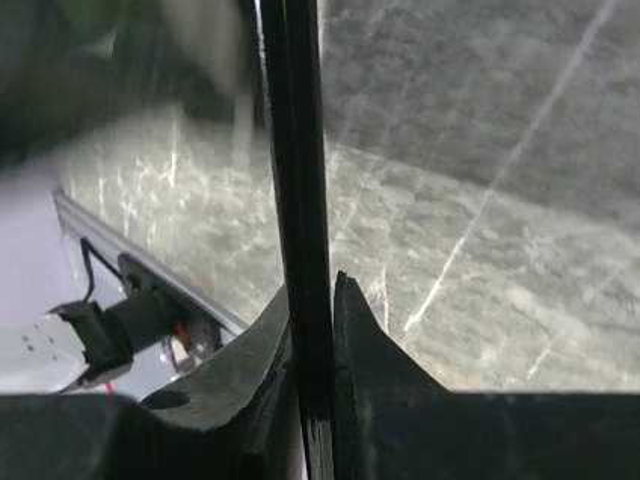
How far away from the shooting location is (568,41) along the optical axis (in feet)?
0.843

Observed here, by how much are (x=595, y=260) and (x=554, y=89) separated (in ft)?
0.288

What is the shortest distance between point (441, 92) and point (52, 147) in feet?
0.802

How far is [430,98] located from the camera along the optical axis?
0.324m

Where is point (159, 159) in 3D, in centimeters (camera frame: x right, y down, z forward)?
(-15.9, -8.0, 59.1)

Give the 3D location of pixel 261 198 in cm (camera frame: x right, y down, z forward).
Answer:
(-4.7, -3.4, 48.6)

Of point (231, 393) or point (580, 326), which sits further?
point (580, 326)

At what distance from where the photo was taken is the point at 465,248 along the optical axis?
0.349m

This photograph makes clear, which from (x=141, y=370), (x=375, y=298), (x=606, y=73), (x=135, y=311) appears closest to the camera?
(x=606, y=73)

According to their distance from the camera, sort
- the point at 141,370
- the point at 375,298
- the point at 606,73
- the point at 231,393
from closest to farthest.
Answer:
the point at 231,393 < the point at 606,73 < the point at 375,298 < the point at 141,370

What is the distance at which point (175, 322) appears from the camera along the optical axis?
69.3cm

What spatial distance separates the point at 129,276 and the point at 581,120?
23.96 inches

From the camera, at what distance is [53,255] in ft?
2.992

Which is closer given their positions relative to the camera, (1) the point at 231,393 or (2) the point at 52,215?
(1) the point at 231,393

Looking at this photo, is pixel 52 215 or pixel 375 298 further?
pixel 52 215

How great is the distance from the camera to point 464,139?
31.9 cm

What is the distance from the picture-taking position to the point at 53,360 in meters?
0.561

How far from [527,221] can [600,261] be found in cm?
4.2

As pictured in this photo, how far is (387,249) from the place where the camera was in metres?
0.400

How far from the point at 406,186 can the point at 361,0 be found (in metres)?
0.113

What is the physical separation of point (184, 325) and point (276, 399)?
2.071 feet

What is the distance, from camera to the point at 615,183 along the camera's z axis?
268 millimetres

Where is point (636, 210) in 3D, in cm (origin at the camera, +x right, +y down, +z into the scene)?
(14.6, -1.3, 26.6)
